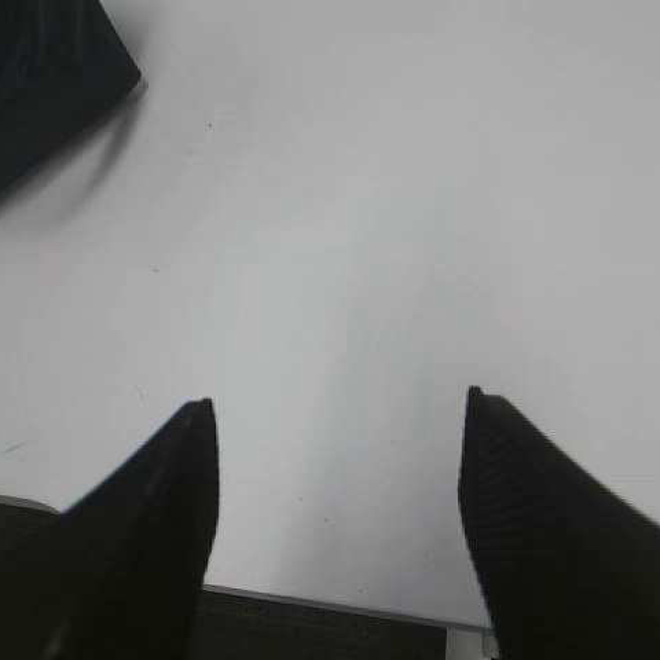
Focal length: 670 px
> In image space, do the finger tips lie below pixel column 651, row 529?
No.
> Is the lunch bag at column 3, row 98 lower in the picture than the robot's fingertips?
No.
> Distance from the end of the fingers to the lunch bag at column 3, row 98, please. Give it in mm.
Roughly 343 millimetres.
